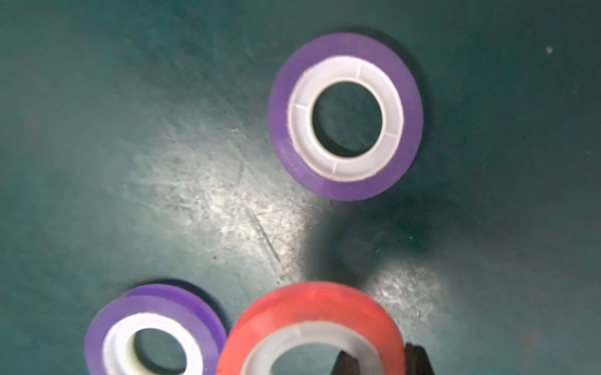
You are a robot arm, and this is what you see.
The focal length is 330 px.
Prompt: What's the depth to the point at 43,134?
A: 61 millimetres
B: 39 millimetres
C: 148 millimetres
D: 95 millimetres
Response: C

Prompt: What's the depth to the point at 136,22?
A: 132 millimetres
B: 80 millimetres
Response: A

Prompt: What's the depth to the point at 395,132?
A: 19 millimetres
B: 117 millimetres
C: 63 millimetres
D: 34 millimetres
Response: B

